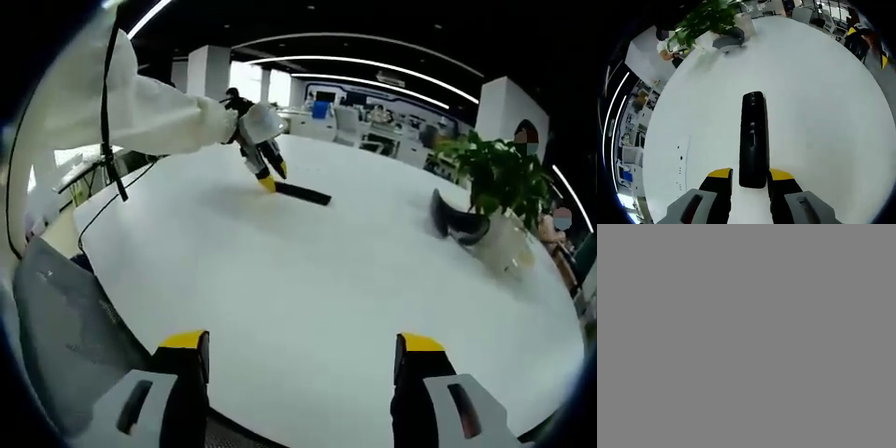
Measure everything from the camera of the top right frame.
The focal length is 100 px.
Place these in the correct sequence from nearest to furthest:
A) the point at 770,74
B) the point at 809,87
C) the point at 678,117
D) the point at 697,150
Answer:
the point at 809,87 < the point at 697,150 < the point at 770,74 < the point at 678,117

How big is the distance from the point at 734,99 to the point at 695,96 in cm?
14.7

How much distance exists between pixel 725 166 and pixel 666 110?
0.39m

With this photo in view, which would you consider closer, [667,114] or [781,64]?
[781,64]

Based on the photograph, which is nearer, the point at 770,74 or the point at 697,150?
the point at 697,150

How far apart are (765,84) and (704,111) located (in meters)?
0.15

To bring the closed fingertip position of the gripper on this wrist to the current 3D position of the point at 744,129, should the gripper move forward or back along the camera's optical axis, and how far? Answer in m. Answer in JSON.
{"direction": "forward", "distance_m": 0.020}

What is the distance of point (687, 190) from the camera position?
143mm

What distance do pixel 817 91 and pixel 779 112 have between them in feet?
0.28

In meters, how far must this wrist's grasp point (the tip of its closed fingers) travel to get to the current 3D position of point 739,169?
0.02

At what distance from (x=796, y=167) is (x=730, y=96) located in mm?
180

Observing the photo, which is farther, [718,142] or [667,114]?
[667,114]

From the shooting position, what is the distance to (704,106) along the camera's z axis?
21.9 centimetres

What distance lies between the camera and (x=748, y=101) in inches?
6.33

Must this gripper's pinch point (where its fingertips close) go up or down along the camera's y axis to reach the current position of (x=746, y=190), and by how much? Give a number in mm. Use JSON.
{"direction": "down", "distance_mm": 55}

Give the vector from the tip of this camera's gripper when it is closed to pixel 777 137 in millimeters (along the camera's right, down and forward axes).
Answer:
(40, -25, 16)

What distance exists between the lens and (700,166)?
0.16 metres

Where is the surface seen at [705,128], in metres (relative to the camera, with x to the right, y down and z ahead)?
(-0.096, 0.018, 0.191)

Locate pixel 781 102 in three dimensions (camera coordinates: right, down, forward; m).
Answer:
(0.051, -0.031, 0.162)

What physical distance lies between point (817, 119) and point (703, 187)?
0.557ft

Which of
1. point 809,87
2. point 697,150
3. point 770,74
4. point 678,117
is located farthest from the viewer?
point 678,117

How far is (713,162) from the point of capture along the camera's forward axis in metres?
0.15

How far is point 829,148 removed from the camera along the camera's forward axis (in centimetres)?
10.6

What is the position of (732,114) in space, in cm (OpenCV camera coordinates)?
(-3.5, -1.0, 18.3)

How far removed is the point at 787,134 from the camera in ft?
0.45

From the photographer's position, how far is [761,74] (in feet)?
0.67

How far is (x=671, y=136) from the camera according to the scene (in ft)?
0.76
